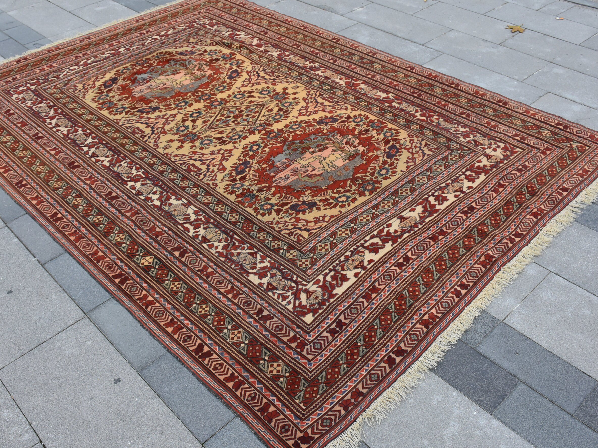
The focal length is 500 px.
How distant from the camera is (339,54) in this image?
16.1ft

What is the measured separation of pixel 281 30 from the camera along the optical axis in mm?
5287

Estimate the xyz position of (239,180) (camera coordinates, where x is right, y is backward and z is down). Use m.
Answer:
(-0.42, -3.55, -0.31)

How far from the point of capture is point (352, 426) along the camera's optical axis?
7.53 feet

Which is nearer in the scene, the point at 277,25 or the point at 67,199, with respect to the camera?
the point at 67,199

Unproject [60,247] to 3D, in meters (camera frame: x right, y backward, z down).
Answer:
(-1.52, -3.12, 0.15)

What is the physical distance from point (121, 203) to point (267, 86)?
1.83 metres

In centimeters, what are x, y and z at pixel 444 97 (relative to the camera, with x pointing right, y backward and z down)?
(122, -433, -106)

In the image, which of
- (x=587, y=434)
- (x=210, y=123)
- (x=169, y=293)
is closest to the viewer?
(x=587, y=434)

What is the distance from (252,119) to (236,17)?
204cm

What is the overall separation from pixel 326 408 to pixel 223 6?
16.2ft

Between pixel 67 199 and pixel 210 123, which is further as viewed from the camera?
pixel 210 123

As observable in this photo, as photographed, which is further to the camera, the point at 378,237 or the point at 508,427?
the point at 378,237

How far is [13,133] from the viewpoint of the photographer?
13.0 feet

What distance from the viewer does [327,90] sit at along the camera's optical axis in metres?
4.42

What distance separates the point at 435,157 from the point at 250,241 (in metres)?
1.53

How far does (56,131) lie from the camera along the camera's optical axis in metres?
4.00

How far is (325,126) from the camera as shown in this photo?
4023 mm

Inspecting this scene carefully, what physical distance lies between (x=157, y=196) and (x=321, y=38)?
2.68 meters

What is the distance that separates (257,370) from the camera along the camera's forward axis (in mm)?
2494

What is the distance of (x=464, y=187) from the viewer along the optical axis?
3.48 metres

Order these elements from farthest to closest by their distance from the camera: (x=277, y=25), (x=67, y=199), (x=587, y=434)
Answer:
(x=277, y=25)
(x=67, y=199)
(x=587, y=434)

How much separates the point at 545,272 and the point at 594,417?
2.91 ft
